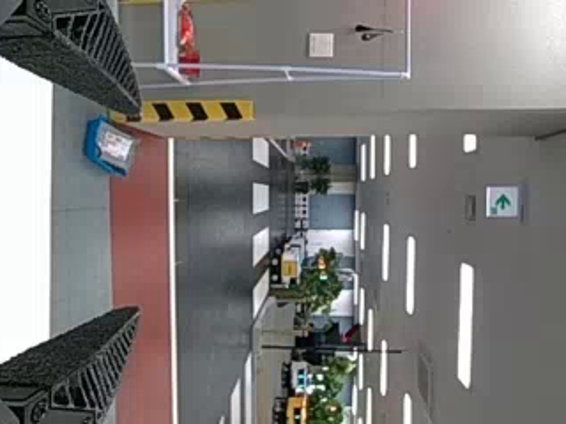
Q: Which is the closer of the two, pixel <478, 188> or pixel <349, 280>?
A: Pixel <478, 188>.
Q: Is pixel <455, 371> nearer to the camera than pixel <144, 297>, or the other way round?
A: Pixel <144, 297>.
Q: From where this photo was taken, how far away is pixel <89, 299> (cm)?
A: 195cm.
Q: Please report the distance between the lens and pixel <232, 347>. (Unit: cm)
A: 520cm.
